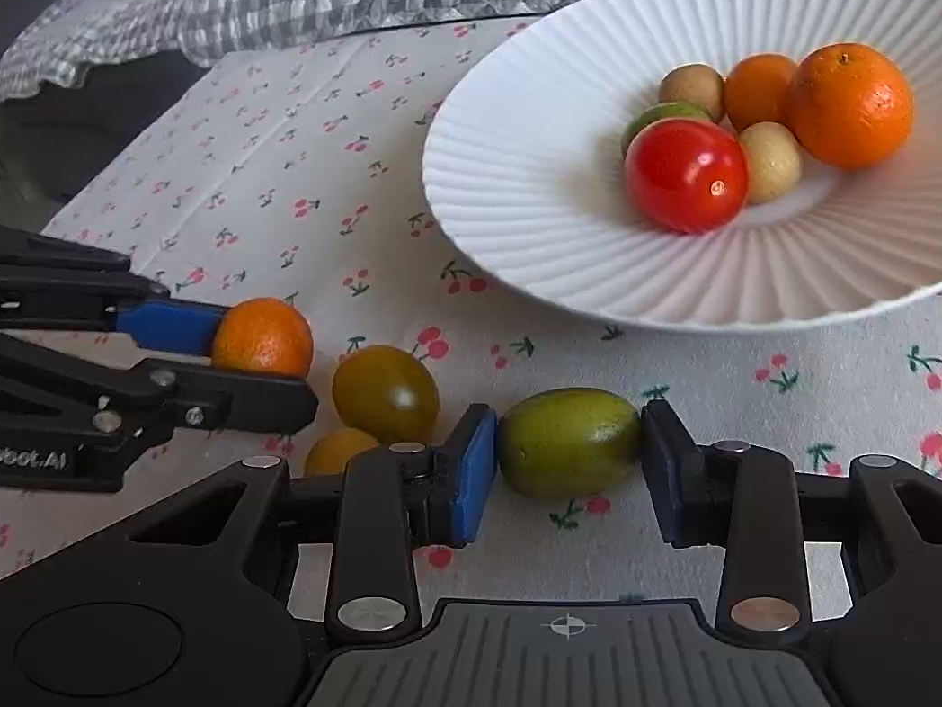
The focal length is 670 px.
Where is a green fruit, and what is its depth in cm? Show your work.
Location: (566, 444)
Endpoints: (562, 389), (575, 497)
Size in the image = sqrt((575 - 562)^2 + (497 - 389)^2) = 109 px
True size ≈ 2.3 cm
Distance = focal length * true size / size in the image = 670 * 2.3 / 109 = 14.1 cm
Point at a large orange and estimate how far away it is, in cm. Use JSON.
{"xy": [846, 103], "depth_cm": 18.7}
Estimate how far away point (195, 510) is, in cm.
7.4
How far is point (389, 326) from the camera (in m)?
0.223
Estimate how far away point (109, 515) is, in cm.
18.7
